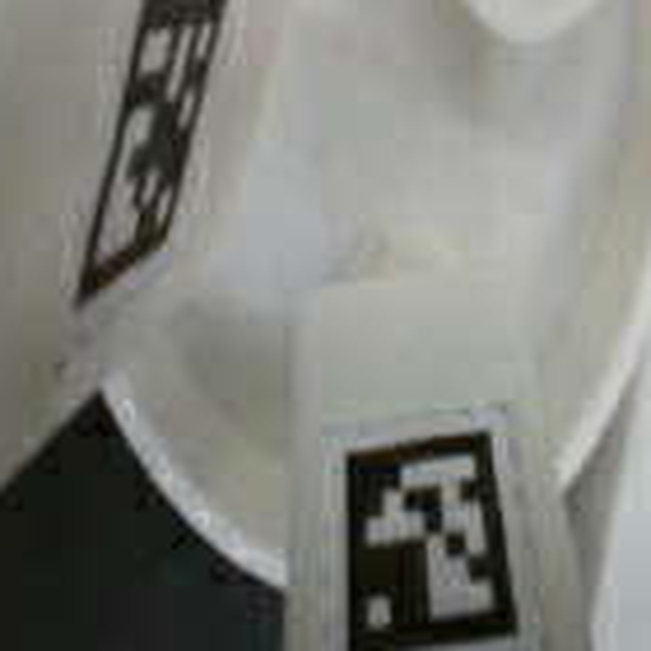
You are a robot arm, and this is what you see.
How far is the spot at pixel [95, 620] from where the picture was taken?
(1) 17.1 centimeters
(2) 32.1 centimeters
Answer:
1
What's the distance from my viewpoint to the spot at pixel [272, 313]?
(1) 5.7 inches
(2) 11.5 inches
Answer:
1
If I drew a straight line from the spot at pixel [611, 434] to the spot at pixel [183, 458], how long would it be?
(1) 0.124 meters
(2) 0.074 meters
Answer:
2
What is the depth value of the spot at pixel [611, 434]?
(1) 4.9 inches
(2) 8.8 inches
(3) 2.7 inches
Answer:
1
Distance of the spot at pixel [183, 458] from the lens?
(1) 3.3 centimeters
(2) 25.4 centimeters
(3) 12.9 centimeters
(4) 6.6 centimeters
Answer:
3
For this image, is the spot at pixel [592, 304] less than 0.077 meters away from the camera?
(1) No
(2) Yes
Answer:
1
